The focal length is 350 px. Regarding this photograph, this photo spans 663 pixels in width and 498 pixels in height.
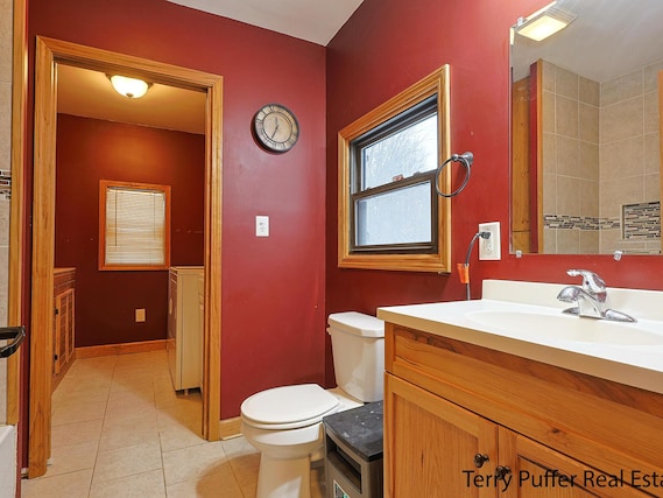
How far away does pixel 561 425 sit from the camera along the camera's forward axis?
605 millimetres

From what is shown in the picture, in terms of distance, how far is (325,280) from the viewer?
2351mm

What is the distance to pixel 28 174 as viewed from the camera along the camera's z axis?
1649mm

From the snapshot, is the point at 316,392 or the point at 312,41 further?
the point at 312,41

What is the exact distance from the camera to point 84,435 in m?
1.99

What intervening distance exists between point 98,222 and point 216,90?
2.43 m

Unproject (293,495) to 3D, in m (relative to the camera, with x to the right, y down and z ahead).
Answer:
(-0.15, 0.96, 1.35)

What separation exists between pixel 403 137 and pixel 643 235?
1132 mm

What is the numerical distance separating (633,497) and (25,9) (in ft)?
7.31

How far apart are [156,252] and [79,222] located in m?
0.78

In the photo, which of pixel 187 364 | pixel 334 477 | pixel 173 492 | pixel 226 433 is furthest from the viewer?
pixel 187 364

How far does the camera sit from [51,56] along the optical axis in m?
1.70

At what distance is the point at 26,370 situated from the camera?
1.65 meters

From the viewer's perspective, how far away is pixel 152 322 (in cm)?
378

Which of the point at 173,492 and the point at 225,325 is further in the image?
the point at 225,325

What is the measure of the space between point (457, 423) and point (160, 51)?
88.8 inches

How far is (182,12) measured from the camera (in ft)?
6.47

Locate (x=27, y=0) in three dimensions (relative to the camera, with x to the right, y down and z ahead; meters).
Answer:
(-1.28, -1.04, 1.43)

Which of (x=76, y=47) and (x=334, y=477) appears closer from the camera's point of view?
(x=334, y=477)

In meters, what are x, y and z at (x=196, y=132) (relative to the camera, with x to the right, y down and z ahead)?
(-1.59, -1.37, 4.03)

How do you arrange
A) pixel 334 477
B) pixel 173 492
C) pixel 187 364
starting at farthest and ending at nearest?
pixel 187 364 → pixel 173 492 → pixel 334 477

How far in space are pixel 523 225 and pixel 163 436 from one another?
2.16m

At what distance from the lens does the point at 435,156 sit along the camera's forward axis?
1.60 meters
